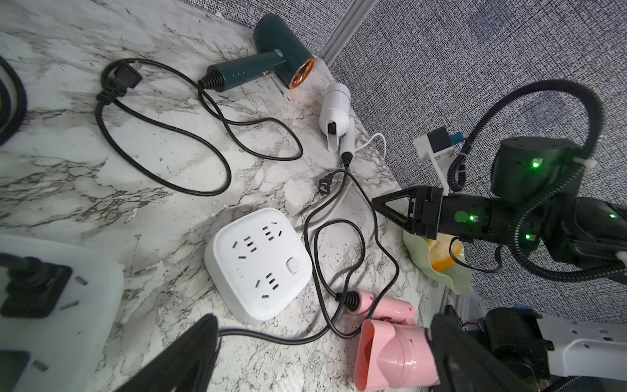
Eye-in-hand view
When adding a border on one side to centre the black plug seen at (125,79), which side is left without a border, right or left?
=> right
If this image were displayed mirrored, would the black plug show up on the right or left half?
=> right
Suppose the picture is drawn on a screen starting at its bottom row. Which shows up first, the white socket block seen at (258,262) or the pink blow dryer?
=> the pink blow dryer
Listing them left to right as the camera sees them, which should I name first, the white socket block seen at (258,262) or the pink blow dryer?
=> the white socket block
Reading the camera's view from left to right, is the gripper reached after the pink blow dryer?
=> no
